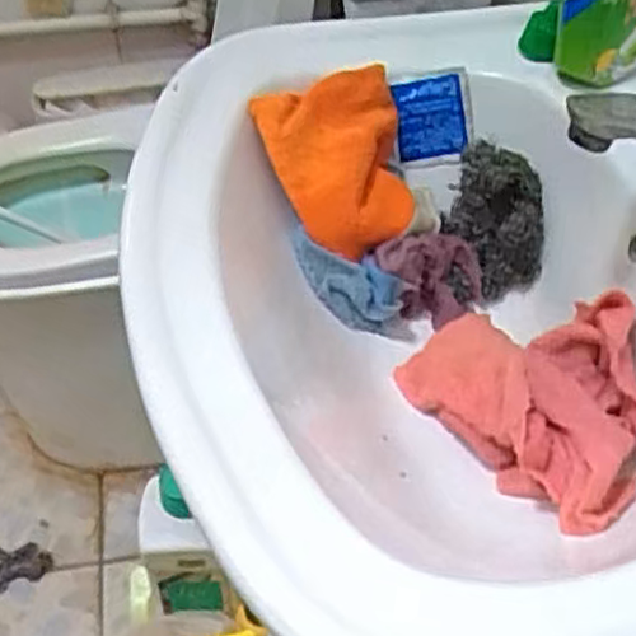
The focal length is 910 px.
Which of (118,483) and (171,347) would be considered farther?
(118,483)

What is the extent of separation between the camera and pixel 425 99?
634 millimetres

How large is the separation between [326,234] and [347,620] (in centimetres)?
31.0

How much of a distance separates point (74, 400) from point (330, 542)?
992 mm

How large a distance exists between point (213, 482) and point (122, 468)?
0.997 m

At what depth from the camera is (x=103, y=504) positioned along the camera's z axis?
1.314m

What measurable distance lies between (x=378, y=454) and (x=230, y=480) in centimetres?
17.2

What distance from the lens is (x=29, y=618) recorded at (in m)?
1.186

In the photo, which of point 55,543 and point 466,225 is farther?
point 55,543

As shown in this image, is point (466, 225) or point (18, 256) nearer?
point (466, 225)

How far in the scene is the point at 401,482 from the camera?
0.511 metres

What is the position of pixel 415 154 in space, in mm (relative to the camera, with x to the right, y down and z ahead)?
(72, -122, 670)

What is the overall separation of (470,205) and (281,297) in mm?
158

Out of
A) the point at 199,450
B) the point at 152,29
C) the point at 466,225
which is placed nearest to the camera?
the point at 199,450

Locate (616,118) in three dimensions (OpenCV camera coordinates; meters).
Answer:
(0.150, -0.100, 0.450)

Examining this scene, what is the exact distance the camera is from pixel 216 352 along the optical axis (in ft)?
1.417

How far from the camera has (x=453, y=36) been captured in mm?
642

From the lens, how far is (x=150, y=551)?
2.306ft

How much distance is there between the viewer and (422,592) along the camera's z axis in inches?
13.50

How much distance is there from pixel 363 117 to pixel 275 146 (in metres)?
0.073

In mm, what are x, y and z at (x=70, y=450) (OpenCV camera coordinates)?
(-360, 193, 1331)

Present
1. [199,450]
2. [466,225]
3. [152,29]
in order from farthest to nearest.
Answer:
[152,29] → [466,225] → [199,450]

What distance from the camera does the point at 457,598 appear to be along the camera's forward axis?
1.114 ft
